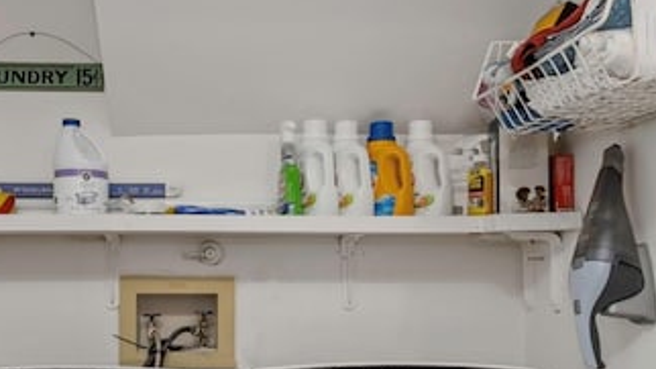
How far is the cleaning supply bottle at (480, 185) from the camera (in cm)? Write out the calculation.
Edge pixels: (481, 155), (480, 215)
Physical size: about 16.3 cm
Size in pixels = sqrt((481 - 480)^2 + (215 - 155)^2) = 60 px
Focal length: about 700 px
Depth = focal length * physical size / size in pixels = 700 * 16.3 / 60 = 190.2 cm
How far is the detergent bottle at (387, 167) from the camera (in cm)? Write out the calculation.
Edge pixels: (385, 119), (396, 215)
Physical size: about 27.2 cm
Size in pixels = sqrt((396 - 385)^2 + (215 - 119)^2) = 97 px
Depth = focal length * physical size / size in pixels = 700 * 27.2 / 97 = 196.3 cm
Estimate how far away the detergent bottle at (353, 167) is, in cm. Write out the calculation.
Edge pixels: (348, 119), (356, 215)
Physical size: about 27.0 cm
Size in pixels = sqrt((356 - 348)^2 + (215 - 119)^2) = 96 px
Depth = focal length * physical size / size in pixels = 700 * 27.0 / 96 = 196.9 cm
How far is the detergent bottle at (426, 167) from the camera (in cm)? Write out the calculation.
Edge pixels: (423, 119), (435, 215)
Physical size: about 27.6 cm
Size in pixels = sqrt((435 - 423)^2 + (215 - 119)^2) = 97 px
Depth = focal length * physical size / size in pixels = 700 * 27.6 / 97 = 199.2 cm
